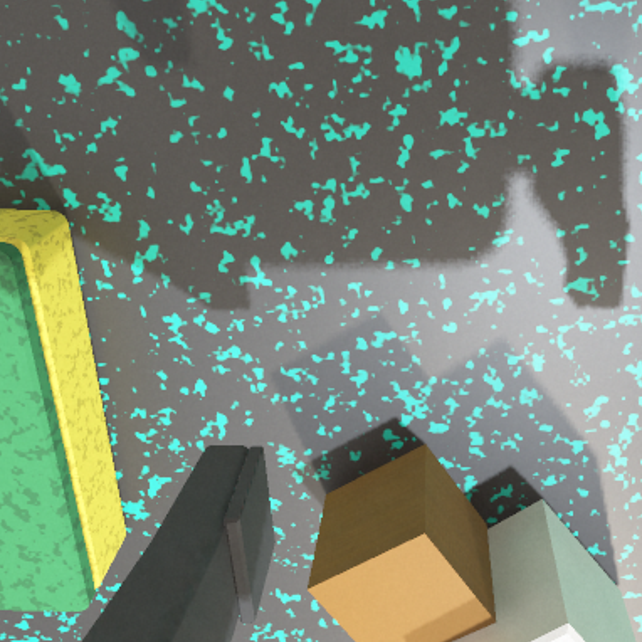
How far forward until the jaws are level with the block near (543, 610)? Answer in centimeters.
2.3 centimeters
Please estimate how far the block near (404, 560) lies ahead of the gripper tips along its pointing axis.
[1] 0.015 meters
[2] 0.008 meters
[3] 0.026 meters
3
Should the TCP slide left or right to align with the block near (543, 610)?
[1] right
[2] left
1
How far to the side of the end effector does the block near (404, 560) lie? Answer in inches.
Left: 0.6 inches
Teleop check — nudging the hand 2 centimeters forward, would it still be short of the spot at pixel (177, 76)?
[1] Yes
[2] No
1
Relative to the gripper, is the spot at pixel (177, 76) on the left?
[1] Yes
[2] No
1
